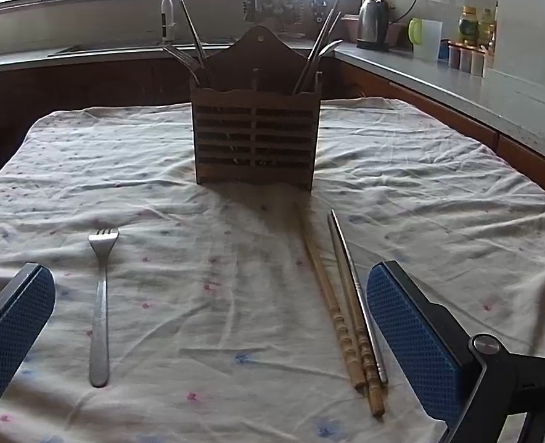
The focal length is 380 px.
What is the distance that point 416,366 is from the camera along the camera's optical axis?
0.293 feet

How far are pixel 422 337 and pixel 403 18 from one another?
2018 mm

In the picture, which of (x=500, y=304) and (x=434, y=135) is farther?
(x=434, y=135)

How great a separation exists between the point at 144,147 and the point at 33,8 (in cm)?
173.1

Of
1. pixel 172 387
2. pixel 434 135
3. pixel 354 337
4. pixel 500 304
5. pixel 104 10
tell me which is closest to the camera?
pixel 172 387

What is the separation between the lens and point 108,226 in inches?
14.01

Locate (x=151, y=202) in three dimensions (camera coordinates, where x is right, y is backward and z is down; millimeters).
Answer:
(-132, -403, -20)

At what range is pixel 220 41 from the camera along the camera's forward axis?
60.79 inches

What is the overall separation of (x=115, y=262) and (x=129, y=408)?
0.148m

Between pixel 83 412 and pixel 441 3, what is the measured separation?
1858 millimetres

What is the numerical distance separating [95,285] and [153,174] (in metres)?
0.216

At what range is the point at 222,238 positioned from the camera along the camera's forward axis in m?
0.359

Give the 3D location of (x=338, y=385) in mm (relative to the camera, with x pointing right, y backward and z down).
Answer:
(45, -226, 105)

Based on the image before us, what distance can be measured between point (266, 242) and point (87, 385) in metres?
0.205

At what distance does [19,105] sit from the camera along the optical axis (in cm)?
122.7

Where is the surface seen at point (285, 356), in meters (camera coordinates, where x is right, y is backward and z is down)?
(0.011, -0.245, 0.091)

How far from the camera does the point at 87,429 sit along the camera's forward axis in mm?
176

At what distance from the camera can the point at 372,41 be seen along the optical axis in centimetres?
145.6

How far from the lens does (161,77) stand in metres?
1.313

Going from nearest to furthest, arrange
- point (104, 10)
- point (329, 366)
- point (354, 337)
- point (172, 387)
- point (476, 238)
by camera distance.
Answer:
point (172, 387)
point (329, 366)
point (354, 337)
point (476, 238)
point (104, 10)

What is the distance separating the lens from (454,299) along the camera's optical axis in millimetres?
294

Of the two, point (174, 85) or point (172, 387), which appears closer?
point (172, 387)

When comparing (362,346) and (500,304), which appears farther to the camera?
(500,304)
